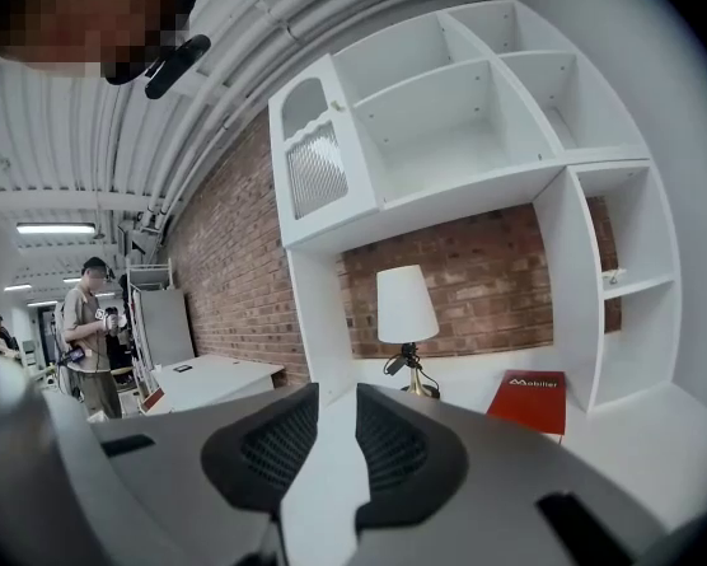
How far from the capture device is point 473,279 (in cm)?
59.9

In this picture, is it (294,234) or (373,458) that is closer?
(373,458)

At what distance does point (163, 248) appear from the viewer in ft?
8.520

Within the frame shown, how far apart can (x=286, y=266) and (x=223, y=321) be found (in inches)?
37.34

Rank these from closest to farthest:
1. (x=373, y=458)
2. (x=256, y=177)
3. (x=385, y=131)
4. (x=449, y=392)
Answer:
(x=373, y=458) → (x=449, y=392) → (x=385, y=131) → (x=256, y=177)

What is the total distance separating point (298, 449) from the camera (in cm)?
7.9

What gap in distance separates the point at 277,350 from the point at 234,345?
56.7 cm

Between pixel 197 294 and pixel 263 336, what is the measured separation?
4.078 ft

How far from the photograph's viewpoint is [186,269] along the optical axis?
1853 millimetres

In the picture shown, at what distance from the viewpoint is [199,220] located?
1.613 metres

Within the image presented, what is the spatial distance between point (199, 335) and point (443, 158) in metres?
2.587

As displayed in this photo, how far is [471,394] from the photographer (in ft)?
1.487

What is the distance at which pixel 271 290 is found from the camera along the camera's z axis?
42.00 inches

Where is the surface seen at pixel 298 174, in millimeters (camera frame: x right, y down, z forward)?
(-158, -320, 511)

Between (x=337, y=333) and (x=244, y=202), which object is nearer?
(x=337, y=333)

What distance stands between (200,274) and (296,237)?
1.789 m

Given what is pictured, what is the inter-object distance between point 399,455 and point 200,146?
2126 mm

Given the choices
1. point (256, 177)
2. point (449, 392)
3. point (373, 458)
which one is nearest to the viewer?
point (373, 458)

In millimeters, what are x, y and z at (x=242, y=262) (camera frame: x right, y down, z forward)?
(-770, -147, 1206)

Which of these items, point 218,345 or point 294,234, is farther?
point 218,345

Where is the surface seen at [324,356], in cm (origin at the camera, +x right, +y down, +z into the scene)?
(-9.1, 24.0, 59.3)

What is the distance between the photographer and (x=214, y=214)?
142.6cm

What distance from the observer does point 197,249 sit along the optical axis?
163.3 centimetres
